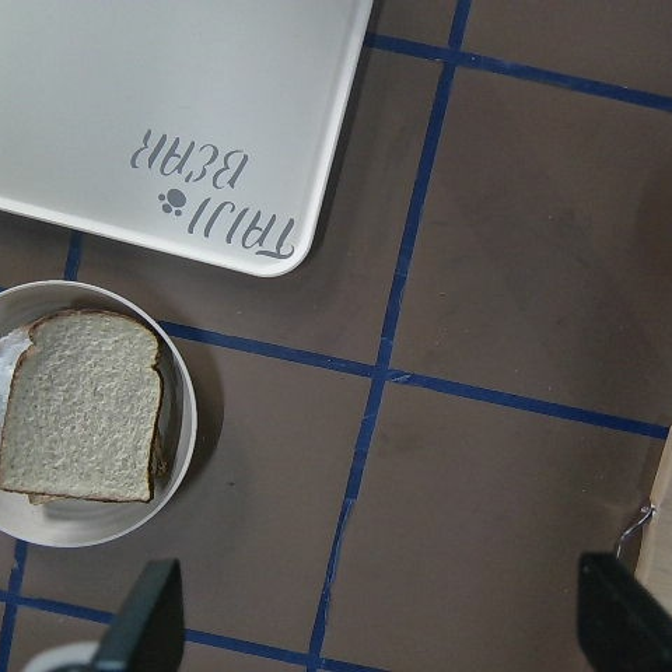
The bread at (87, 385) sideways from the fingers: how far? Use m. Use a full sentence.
For the fingers to line up with the bread at (87, 385), the hand should shift 0.186 m to the left.
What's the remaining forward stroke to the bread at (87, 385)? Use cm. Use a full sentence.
The forward offset of the bread at (87, 385) from the gripper's fingertips along the approach axis is 30.6 cm.
